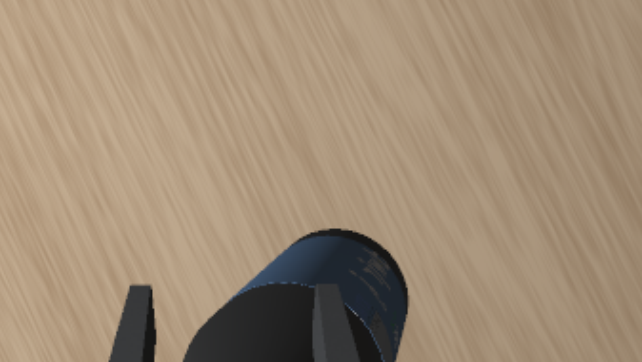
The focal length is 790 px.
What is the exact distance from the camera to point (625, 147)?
0.27 m

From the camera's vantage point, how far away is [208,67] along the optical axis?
29.1 cm

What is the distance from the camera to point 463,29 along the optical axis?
0.27m

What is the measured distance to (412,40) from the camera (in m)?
0.28

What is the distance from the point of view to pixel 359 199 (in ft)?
0.94

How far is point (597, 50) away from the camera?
0.878 ft

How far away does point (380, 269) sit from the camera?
0.26 meters

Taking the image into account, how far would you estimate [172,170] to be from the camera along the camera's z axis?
0.979 ft

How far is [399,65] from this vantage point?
0.28 meters
